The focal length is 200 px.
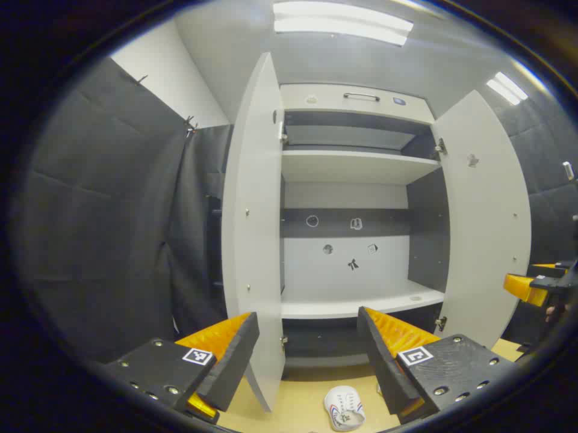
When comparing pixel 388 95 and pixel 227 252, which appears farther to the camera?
pixel 388 95

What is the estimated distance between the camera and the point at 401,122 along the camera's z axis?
0.498 meters

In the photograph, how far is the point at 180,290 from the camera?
777 millimetres

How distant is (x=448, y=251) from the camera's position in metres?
0.401

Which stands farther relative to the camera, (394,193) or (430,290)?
(394,193)

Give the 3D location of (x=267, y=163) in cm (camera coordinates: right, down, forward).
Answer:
(-3.8, -10.5, 32.1)

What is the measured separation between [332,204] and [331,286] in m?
0.333

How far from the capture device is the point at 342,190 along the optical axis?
0.656 m

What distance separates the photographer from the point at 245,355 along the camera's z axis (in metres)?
0.099

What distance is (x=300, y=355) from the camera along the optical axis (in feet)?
1.417

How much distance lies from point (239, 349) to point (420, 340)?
0.385ft

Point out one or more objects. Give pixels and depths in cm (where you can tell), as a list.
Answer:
- wooden floor (297, 403)
- shoe cabinet (353, 181): 64.7 cm

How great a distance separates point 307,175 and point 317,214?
153 mm

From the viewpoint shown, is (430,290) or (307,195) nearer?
(430,290)

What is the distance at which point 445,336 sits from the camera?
1.003 feet

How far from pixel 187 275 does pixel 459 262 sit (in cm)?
107.2

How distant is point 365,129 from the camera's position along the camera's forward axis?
0.578 m

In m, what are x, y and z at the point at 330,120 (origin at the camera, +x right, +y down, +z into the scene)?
(0.130, -0.366, 0.557)
